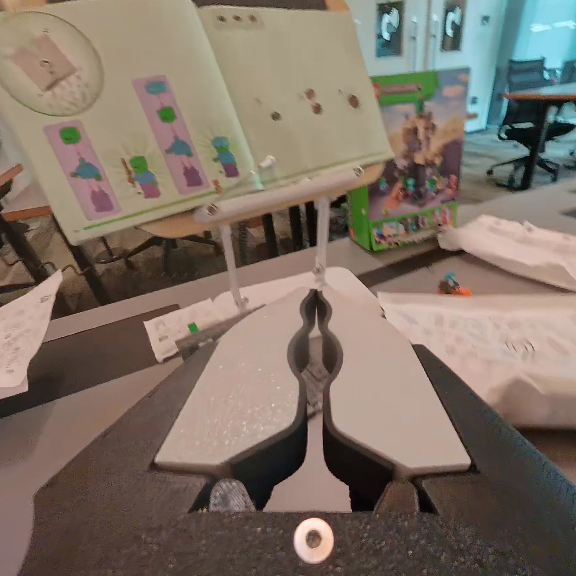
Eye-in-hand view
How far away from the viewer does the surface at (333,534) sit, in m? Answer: around 0.046 m
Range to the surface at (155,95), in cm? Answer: around 32.3 cm
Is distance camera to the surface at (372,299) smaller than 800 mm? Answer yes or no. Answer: yes
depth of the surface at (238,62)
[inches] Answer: around 14.4 in
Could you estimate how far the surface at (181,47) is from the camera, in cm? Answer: around 33.1 cm
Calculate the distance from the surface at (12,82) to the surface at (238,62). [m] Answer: around 0.193 m
